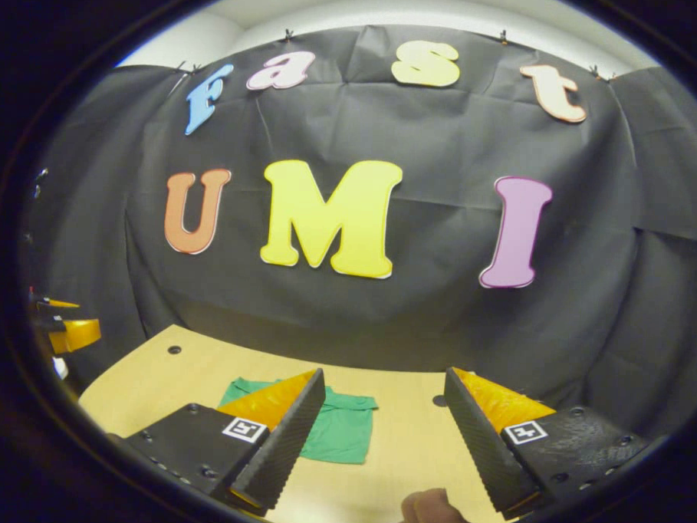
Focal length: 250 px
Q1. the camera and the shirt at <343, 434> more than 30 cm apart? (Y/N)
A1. Y.

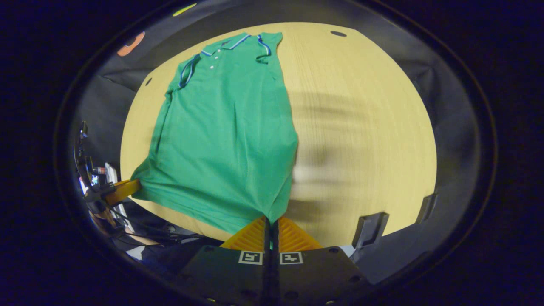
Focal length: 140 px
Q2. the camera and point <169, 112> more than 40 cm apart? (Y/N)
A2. N.

